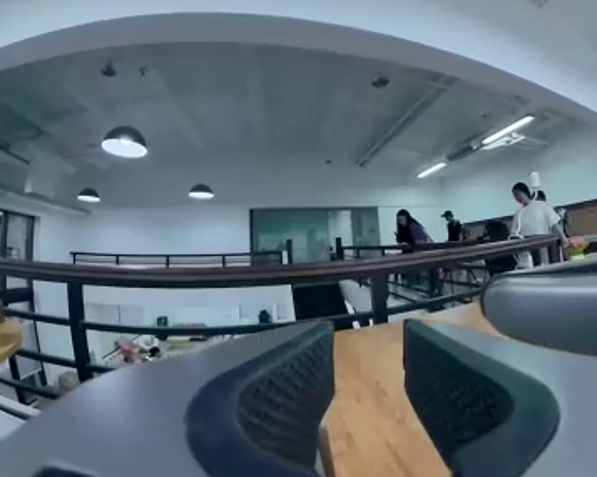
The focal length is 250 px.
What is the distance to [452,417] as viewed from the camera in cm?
7.3

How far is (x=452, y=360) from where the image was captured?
0.231 feet

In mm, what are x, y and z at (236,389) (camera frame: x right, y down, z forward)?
(-20, 44, 72)

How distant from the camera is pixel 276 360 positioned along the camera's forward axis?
0.086 metres

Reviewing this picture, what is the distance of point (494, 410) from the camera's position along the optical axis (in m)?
0.052

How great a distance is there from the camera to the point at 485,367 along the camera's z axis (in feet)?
0.186

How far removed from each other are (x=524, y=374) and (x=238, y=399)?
80 millimetres

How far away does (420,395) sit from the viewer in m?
0.094

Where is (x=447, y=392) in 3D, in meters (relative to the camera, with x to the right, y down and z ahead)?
(0.049, 0.057, 0.074)

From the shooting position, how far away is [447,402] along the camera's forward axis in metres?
0.074

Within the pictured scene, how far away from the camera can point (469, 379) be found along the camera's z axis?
62mm

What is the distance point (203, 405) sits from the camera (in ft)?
0.211

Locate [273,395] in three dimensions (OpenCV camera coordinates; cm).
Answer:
(-1.1, 5.5, 8.5)
